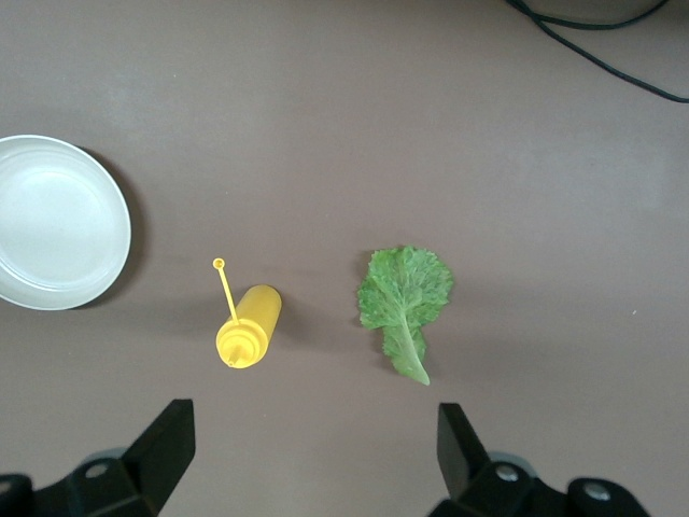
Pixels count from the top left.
Operator: If the robot picked up the green lettuce leaf, which horizontal direction would it need to carry it to reach the yellow squeeze bottle?
Robot: left
Operator: Would the gripper's fingertips pass the green lettuce leaf on a forward move of 80 cm?
Robot: yes
